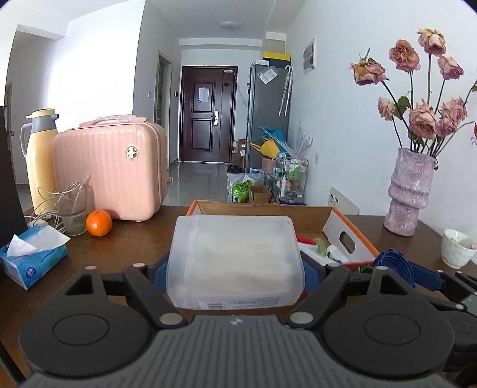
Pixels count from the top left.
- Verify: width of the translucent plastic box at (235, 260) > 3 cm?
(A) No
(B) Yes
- B
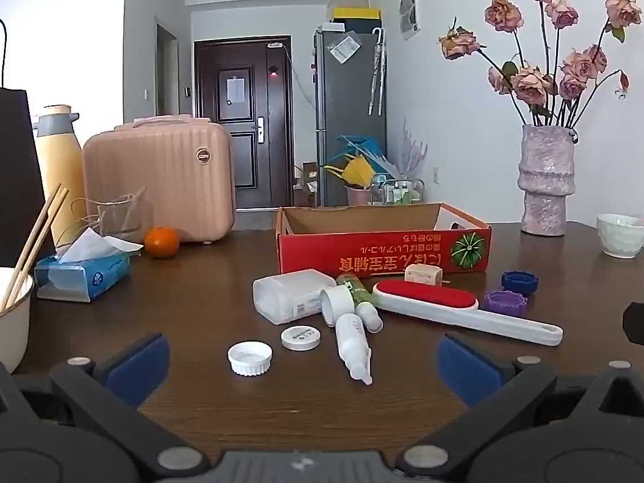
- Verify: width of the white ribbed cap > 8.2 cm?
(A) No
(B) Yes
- A
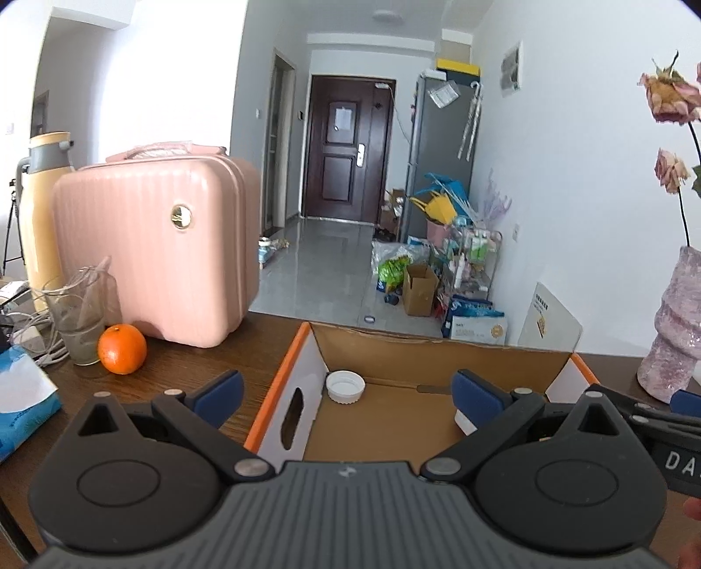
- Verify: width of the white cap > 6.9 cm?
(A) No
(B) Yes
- A
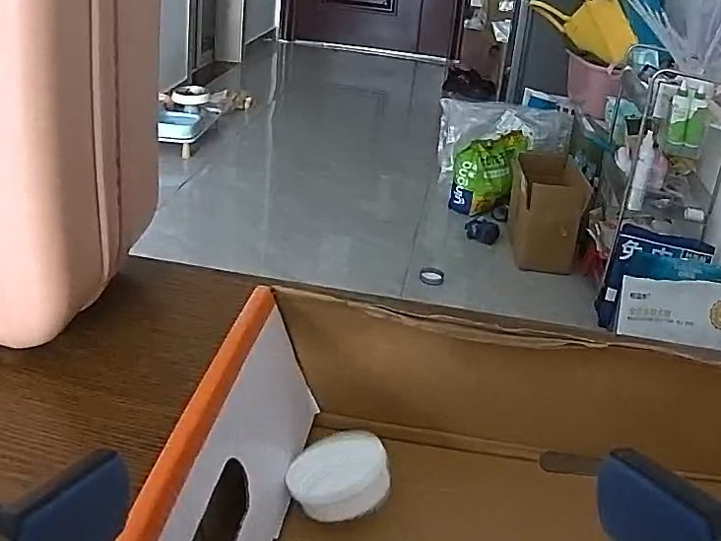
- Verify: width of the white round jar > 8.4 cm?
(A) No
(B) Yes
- A
